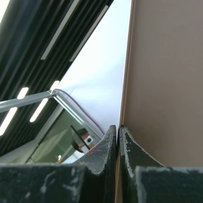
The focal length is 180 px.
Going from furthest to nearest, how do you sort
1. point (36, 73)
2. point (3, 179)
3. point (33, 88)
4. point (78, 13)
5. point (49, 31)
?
point (33, 88), point (36, 73), point (78, 13), point (49, 31), point (3, 179)

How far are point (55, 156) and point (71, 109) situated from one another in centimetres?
350.6

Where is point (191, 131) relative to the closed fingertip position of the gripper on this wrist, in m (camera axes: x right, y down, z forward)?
(0.062, 0.005, 0.000)

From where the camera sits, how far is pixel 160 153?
0.491 ft

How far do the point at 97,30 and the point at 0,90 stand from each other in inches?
79.31

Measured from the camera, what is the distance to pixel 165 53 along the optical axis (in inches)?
6.06

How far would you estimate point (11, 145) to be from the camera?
4.005m

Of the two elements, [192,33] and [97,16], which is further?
[97,16]

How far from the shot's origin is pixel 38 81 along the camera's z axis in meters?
3.035

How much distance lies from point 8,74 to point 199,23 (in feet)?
8.327

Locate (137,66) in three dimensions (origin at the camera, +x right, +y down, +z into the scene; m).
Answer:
(0.031, -0.029, 0.154)

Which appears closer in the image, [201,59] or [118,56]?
[201,59]

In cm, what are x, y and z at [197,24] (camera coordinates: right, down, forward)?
(8.5, -6.9, 15.3)

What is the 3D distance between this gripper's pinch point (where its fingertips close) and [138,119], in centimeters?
1.8

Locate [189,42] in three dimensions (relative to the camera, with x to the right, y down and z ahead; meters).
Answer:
(0.078, -0.052, 0.153)

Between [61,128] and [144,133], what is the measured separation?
418.8cm

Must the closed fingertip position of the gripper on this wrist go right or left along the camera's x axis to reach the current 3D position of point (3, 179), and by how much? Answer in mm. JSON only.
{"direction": "left", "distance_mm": 32}

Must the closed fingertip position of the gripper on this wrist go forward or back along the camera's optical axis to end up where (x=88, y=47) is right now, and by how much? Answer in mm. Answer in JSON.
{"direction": "forward", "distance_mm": 796}

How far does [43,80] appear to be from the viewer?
3.111 meters

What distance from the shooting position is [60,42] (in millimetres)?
2749

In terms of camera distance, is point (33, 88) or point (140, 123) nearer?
point (140, 123)

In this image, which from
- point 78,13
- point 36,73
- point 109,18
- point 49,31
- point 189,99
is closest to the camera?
point 189,99

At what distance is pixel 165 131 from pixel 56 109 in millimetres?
4220

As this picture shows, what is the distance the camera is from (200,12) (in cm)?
15.3

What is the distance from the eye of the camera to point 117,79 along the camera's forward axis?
919mm

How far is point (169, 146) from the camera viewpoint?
0.490 ft

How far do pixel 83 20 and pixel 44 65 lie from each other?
0.894m
